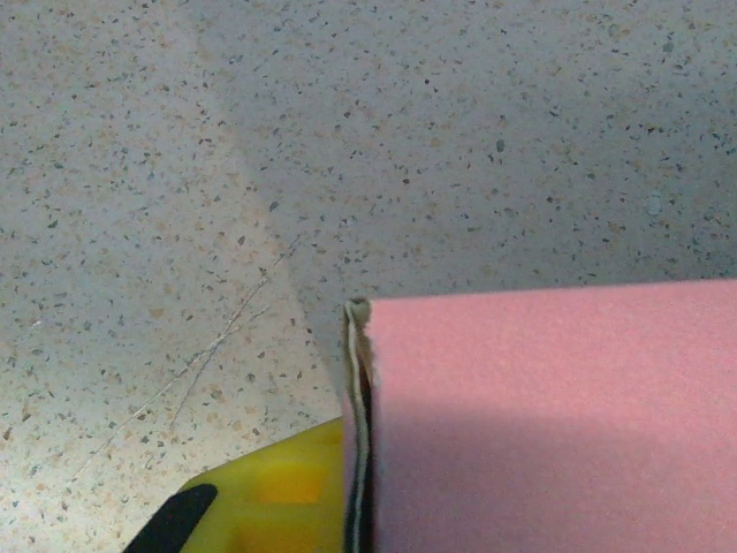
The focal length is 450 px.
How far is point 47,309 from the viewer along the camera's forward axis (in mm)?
176

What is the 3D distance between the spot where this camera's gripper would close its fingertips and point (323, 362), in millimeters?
77

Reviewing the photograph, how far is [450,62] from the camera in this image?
0.19 m

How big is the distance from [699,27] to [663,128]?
0.165ft

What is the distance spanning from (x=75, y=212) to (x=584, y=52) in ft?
0.73

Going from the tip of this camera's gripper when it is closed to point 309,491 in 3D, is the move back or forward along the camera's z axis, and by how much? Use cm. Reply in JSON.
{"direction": "back", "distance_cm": 2.2}

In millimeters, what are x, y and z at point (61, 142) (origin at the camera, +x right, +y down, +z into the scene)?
(-131, -57, 190)

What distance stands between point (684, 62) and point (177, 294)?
0.23 m

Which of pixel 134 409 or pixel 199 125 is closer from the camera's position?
pixel 134 409

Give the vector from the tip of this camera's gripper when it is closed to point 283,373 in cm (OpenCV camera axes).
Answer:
(-3.3, 0.2, 7.5)

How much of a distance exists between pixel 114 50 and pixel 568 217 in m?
0.21

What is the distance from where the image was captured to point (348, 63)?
0.19m

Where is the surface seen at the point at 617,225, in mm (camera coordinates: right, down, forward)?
(98, -20, 174)

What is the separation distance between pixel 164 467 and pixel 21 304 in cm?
8.7

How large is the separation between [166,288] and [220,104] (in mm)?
81

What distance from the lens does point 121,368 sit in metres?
0.17

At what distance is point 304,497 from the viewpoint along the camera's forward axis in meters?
0.07

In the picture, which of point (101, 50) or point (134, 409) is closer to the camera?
point (134, 409)

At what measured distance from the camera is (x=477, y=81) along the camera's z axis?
0.19 meters

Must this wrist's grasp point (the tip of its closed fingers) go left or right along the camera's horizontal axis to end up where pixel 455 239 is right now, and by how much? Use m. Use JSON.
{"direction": "right", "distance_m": 0.033}

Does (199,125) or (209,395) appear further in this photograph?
(199,125)

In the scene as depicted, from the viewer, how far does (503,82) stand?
7.38 inches

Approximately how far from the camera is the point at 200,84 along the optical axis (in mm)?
192

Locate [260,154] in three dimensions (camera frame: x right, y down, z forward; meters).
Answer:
(-0.044, -0.050, 0.185)

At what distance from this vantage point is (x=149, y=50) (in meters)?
0.20
